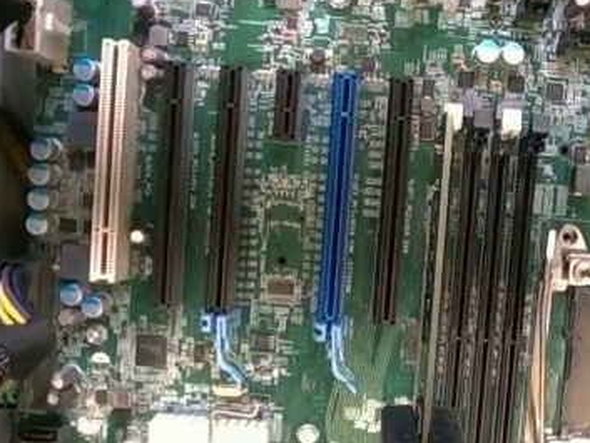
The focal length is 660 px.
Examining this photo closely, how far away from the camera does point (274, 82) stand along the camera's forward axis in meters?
0.246

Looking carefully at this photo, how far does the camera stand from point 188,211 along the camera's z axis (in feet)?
0.817

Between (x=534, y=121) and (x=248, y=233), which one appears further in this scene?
(x=248, y=233)

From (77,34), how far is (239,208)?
0.286 ft

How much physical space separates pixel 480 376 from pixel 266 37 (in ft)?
0.489

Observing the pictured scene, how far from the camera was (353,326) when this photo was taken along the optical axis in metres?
0.245

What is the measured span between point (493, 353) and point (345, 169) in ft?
0.290

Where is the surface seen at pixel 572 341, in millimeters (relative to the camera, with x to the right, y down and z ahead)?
(104, 45, 237)

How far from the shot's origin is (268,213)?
0.812 ft

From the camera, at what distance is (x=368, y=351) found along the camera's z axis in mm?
245

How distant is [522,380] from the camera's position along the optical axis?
240 millimetres

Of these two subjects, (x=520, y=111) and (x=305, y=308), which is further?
(x=305, y=308)

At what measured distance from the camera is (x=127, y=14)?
25.0 centimetres

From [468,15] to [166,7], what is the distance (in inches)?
4.37

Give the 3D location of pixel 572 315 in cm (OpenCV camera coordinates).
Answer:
(10.4, 3.5, 23.6)

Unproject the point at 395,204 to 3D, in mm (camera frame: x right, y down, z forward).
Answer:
(36, -6, 236)

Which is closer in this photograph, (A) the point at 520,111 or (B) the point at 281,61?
(A) the point at 520,111

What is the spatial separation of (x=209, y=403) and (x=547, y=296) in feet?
0.434

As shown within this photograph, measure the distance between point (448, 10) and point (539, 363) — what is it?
0.445 feet

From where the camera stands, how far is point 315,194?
24.6cm

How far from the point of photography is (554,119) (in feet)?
0.775
